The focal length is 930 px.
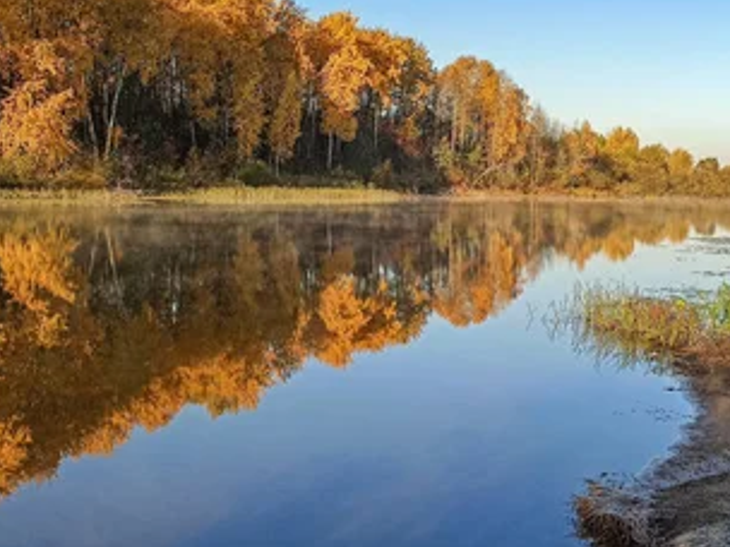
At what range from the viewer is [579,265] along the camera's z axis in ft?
72.0

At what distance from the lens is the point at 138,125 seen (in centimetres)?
4981

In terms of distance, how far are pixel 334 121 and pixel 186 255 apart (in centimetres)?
3769

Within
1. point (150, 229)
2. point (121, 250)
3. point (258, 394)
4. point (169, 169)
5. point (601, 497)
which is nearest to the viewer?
point (601, 497)

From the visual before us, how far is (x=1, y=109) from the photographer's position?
39.6 m

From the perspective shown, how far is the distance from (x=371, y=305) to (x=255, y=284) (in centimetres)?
264

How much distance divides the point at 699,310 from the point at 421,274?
283 inches

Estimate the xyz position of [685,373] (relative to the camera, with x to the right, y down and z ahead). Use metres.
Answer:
(3.54, 1.10, 9.93)

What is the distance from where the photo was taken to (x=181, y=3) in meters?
45.3

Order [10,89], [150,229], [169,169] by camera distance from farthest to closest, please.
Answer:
[169,169]
[10,89]
[150,229]

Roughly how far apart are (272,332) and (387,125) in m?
65.1

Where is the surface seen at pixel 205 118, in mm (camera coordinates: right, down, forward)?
(-8001, -7870, 48812)

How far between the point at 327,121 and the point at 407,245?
32.7 m

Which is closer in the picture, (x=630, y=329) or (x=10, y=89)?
(x=630, y=329)

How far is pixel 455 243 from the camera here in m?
27.5

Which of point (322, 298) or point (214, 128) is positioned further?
point (214, 128)

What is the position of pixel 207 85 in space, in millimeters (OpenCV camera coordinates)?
(-7617, -9265, 47217)

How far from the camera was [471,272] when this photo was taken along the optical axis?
20.2 metres

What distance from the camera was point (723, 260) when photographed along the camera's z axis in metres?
22.2

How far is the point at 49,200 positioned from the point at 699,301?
96.8 ft

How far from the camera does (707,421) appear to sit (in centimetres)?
783

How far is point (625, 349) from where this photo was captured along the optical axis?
1131 cm
